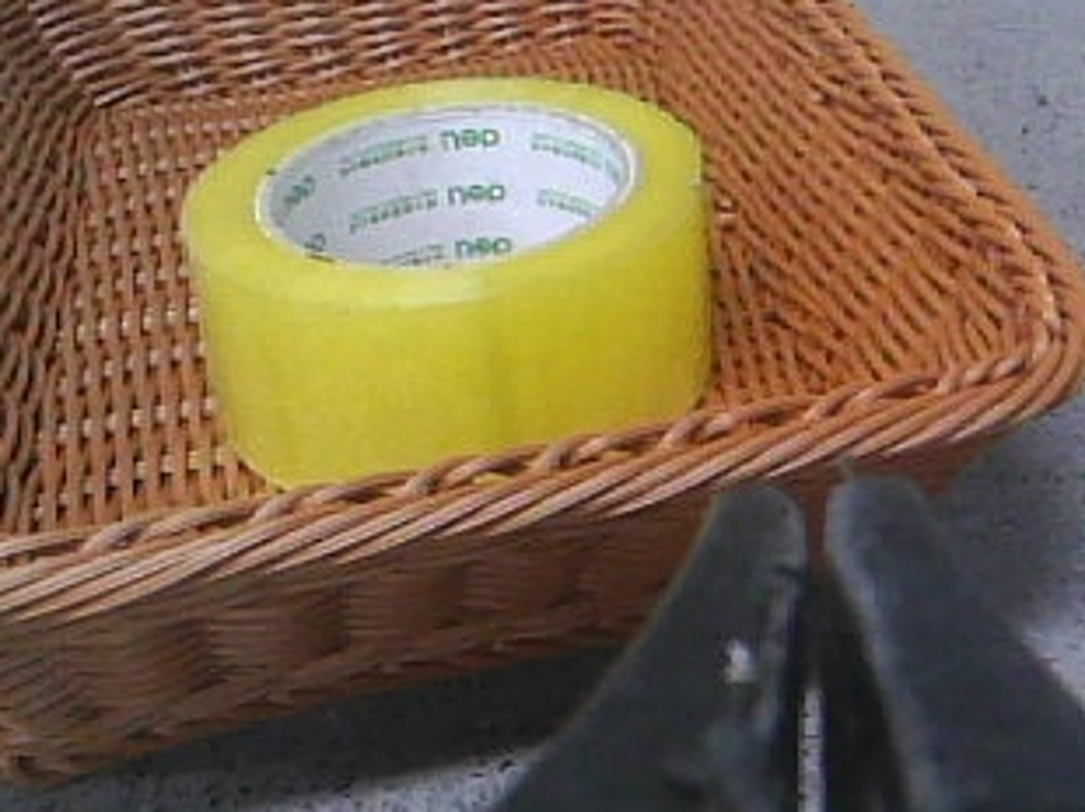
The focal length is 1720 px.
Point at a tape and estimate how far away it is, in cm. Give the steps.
Location: (428, 320)
Endpoints: (201, 314), (703, 223)
Size in pixels = √((703 − 201)² + (314 − 223)²) = 510 px
Real size ≈ 10.2 cm
Depth = focal length × real size / size in pixels = 1720 × 10.2 / 510 = 34.4 cm
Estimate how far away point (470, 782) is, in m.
0.31
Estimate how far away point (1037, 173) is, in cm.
51.2
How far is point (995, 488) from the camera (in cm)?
37.7
